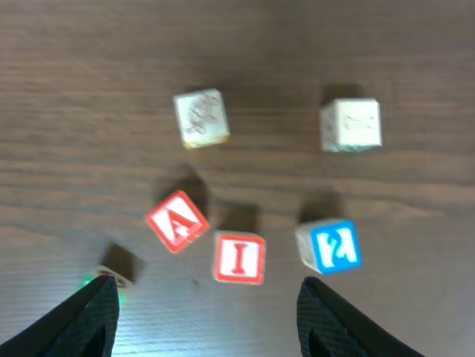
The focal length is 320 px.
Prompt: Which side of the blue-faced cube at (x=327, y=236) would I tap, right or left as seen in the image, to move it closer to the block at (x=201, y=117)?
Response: Right

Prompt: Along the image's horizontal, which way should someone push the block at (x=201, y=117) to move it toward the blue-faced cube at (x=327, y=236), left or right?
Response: Right

